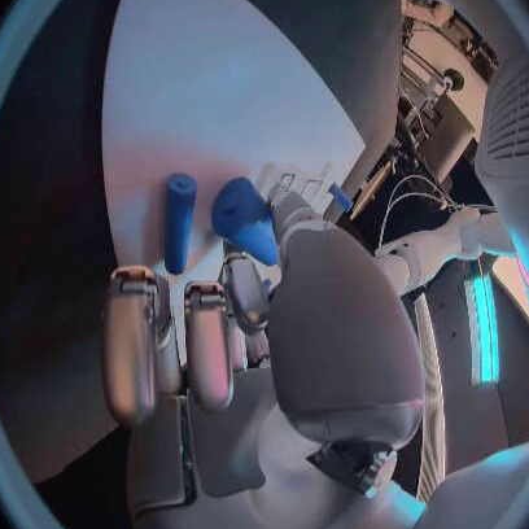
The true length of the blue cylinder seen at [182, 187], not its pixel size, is 4.7 centimetres.
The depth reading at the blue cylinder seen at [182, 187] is 7.0 centimetres.
